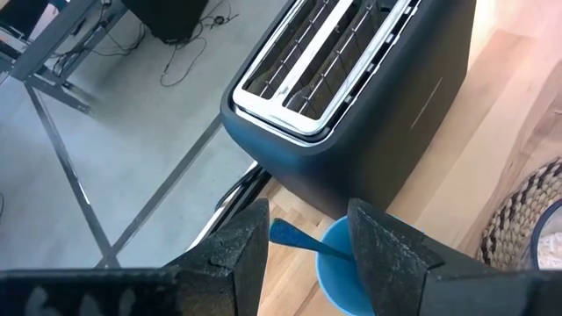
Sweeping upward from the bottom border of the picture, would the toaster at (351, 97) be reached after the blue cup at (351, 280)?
yes
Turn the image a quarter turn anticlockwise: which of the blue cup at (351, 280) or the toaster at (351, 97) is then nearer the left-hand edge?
the toaster
